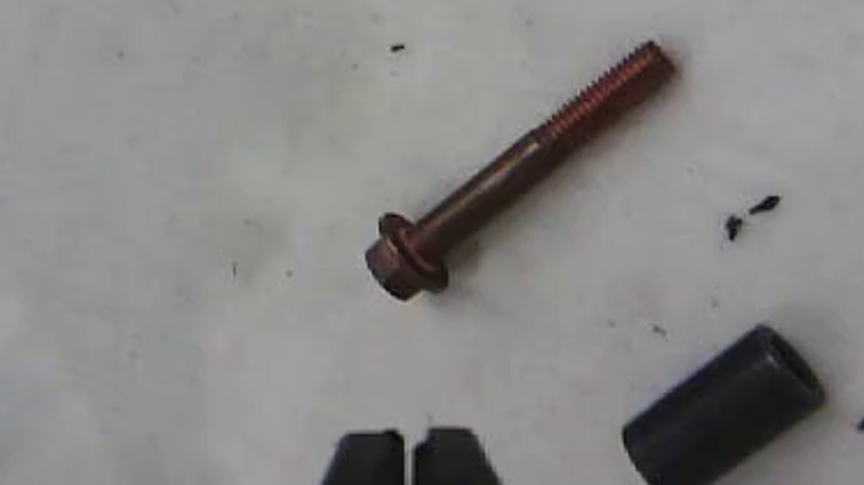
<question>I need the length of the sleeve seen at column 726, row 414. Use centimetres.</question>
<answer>3.5 centimetres</answer>
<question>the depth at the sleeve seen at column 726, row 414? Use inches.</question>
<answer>7.8 inches</answer>
